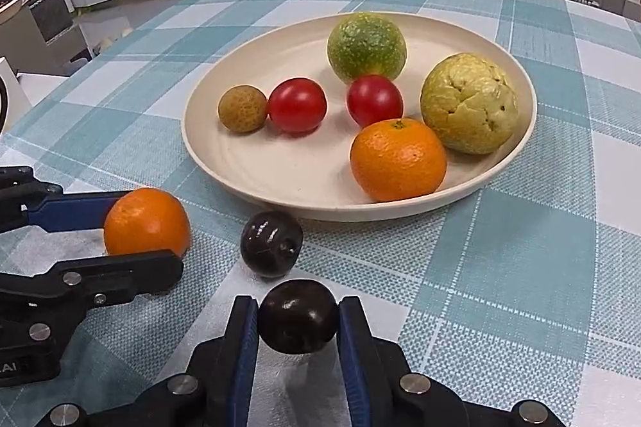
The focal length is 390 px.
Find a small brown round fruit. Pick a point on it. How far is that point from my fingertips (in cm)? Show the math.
Where the fingertips would meet: pixel (299, 323), depth ≈ 12.9 cm
Small brown round fruit: pixel (243, 105), depth ≈ 20.9 cm
Forward = object depth − fingertip depth = 20.9 − 12.9 = 8.0 cm
Right of the fingertips ≈ -3.0 cm
Down from the fingertips ≈ -9.7 cm
Distance = √(forward² + right² + down²) = √(8.0² + (-3.0)² + (-9.7)²) = 12.9 cm
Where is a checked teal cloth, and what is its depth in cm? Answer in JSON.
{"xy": [614, 281], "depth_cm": 12.5}
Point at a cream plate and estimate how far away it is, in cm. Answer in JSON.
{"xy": [303, 174], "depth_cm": 19.4}
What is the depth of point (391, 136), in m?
0.151
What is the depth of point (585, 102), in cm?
20.0
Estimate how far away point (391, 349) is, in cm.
9.3
